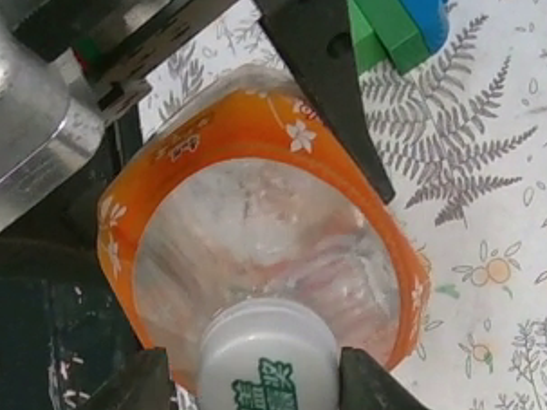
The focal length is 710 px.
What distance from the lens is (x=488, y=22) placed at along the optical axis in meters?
0.402

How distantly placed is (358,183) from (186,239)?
47 mm

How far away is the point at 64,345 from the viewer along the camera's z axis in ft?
1.514

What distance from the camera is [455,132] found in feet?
1.287

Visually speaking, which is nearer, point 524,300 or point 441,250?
point 524,300

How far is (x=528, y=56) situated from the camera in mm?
388

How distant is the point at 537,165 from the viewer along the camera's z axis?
0.371 metres

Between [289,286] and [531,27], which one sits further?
[531,27]

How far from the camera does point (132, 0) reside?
155mm

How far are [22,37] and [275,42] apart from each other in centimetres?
8.3

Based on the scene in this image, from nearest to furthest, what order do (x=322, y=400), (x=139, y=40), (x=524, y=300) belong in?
(x=322, y=400)
(x=139, y=40)
(x=524, y=300)

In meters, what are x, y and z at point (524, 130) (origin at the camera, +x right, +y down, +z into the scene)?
(0.131, -0.038, 0.378)

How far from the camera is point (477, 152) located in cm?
38.5

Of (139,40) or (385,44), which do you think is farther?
(385,44)

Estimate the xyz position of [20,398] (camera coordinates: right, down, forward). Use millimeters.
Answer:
(-170, 129, 462)

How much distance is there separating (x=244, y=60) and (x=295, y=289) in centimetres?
30.6

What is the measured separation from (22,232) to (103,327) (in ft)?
0.939

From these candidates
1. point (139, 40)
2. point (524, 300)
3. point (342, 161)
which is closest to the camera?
point (139, 40)

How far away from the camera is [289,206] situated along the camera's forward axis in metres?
0.179

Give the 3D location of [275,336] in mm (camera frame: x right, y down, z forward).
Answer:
(0, 25, 134)

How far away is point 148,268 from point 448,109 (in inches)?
10.20

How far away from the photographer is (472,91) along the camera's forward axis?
15.55 inches
